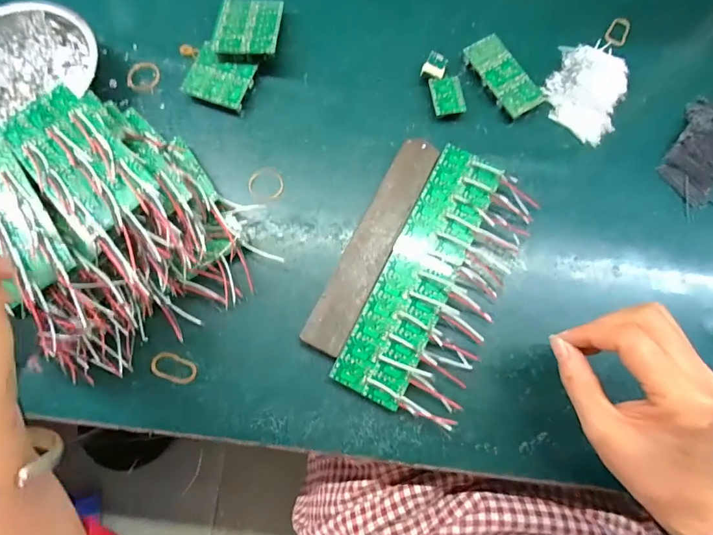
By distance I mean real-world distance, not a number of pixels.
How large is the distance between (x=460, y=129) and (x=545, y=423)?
266 mm

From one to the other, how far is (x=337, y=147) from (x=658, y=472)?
329 millimetres

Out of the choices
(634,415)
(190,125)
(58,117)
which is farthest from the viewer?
(190,125)

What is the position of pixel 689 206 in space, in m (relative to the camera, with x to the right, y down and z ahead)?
(0.305, -0.056, 0.375)

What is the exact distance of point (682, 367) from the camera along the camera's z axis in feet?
0.778

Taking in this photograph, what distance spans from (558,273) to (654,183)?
0.133 metres

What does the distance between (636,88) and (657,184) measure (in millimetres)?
100

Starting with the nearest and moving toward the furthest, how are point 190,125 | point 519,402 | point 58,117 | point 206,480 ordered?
point 58,117, point 519,402, point 190,125, point 206,480

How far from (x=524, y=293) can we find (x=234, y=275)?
245 mm

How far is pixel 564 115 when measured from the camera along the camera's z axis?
1.288 feet

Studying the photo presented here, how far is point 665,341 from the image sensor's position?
24.7 cm

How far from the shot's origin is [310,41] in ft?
1.320

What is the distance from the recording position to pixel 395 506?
37.9 centimetres

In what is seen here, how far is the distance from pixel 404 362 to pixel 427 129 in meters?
0.215

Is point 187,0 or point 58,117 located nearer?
point 58,117

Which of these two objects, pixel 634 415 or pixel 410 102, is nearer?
pixel 634 415

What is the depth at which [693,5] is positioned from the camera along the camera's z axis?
0.423 meters

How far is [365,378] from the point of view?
1.072 feet

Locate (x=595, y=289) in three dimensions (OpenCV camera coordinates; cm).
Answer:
(20.8, 1.8, 36.1)

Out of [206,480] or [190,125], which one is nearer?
[190,125]

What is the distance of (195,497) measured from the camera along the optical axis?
3.178 feet

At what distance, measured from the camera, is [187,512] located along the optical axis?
0.963 m

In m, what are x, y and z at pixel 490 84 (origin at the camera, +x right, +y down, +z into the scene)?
(0.129, -0.177, 0.389)
